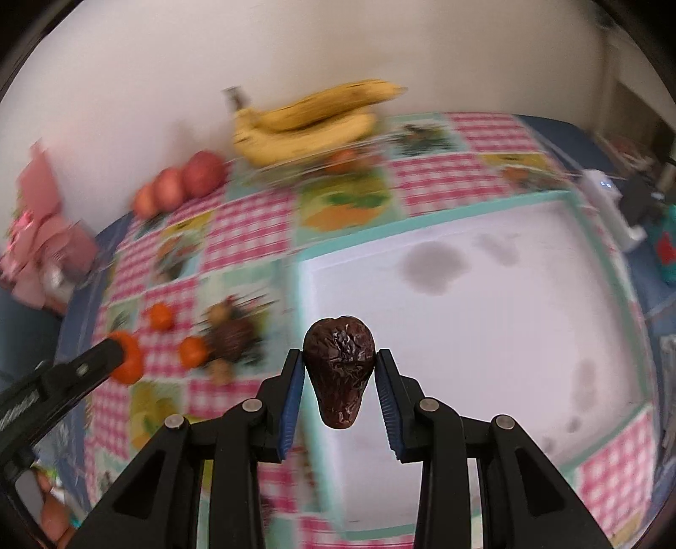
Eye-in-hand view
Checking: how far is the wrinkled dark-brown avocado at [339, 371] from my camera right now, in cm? 9.9
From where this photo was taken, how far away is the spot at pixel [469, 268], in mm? 201
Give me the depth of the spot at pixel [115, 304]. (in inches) 12.6
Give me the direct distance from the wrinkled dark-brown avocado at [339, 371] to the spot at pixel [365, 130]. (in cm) 26.8
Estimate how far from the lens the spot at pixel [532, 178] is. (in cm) 22.9
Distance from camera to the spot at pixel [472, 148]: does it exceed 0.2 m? Yes.
